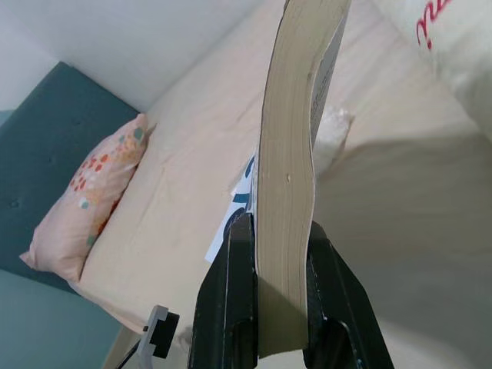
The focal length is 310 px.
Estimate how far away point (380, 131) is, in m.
0.289
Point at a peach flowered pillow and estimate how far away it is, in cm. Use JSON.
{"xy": [85, 192], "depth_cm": 114.1}
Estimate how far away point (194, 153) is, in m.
0.775
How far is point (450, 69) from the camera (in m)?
0.199
